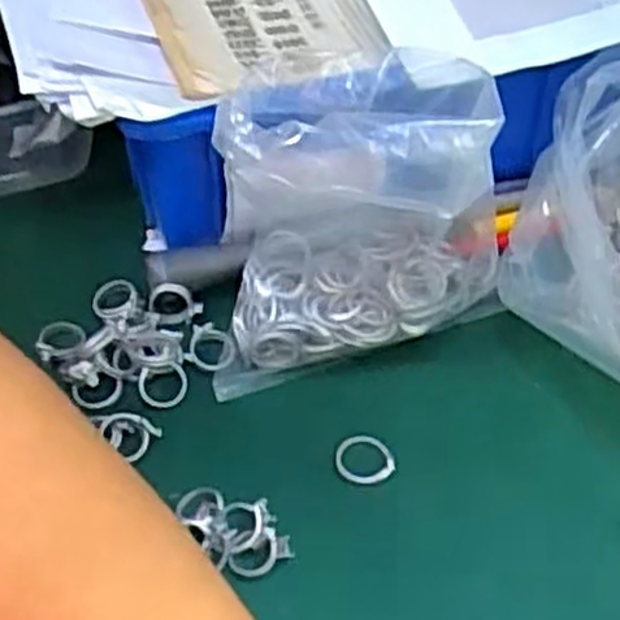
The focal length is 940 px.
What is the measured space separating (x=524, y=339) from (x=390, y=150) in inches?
4.84

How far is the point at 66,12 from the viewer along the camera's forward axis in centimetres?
41.3

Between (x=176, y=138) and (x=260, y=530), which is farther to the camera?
(x=176, y=138)

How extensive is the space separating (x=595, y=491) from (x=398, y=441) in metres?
0.080

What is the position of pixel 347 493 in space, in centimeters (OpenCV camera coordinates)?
(1.5, 7.0, 36.2)

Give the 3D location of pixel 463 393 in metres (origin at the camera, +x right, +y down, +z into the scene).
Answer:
(0.065, 0.035, 0.396)

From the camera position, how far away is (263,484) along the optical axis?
36.4 centimetres

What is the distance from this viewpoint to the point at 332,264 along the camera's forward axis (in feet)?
1.317

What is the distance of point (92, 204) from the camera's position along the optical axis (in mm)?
476

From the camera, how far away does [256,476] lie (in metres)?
0.366

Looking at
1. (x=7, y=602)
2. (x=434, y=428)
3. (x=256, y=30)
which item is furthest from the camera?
(x=256, y=30)

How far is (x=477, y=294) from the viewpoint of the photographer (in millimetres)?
420

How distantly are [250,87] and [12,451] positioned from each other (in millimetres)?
191

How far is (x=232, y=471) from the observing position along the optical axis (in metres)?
0.366

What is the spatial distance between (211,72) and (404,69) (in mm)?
83

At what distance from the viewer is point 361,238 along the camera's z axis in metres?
0.409

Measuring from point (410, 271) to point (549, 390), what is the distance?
7.9cm

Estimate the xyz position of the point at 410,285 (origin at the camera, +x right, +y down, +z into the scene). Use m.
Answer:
(0.043, -0.011, 0.403)

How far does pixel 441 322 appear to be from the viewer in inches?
16.27

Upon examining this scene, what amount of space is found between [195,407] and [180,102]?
12.3 cm

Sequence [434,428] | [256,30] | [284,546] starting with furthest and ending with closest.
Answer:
1. [256,30]
2. [434,428]
3. [284,546]

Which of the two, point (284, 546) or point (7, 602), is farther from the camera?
point (284, 546)
